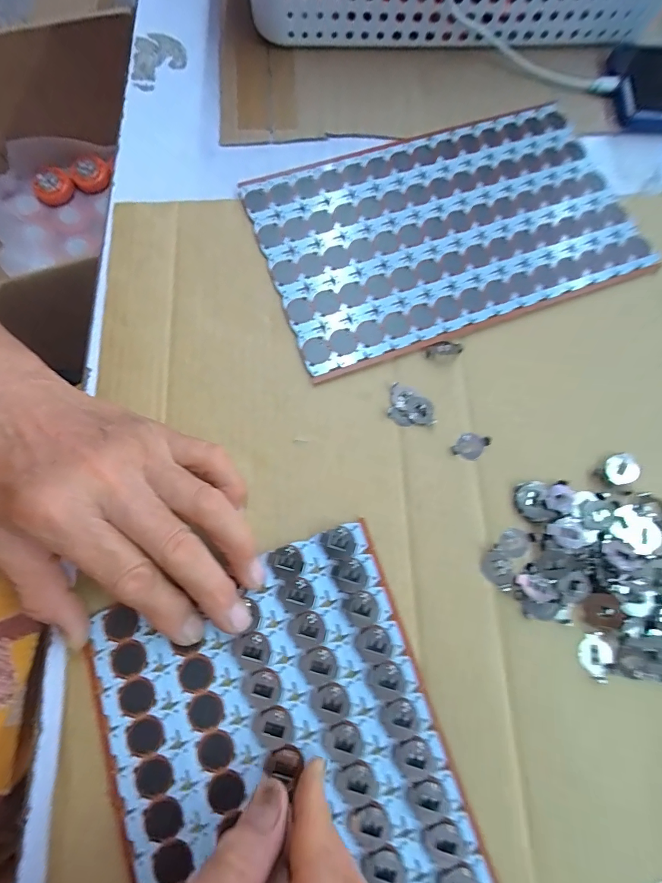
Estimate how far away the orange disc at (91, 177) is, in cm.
77.6
